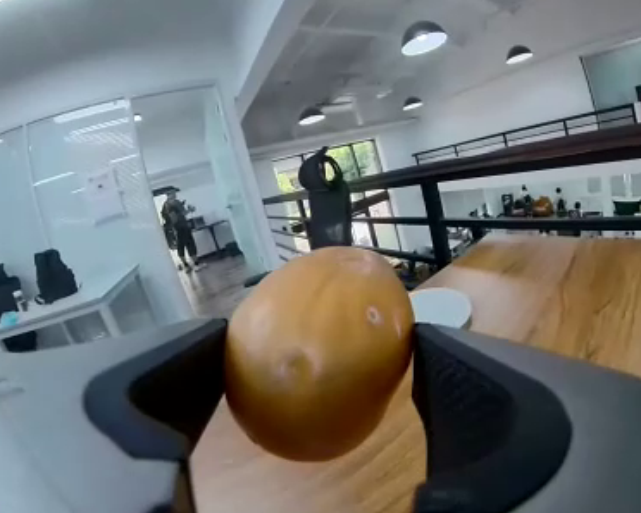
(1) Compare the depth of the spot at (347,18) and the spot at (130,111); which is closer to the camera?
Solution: spot at (130,111)
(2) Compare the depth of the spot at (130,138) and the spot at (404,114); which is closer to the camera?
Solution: spot at (130,138)
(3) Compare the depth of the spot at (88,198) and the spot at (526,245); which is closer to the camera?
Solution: spot at (526,245)
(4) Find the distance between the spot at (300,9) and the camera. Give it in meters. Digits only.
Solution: 1.15
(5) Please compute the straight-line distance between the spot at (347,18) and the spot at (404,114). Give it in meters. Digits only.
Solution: 3.33
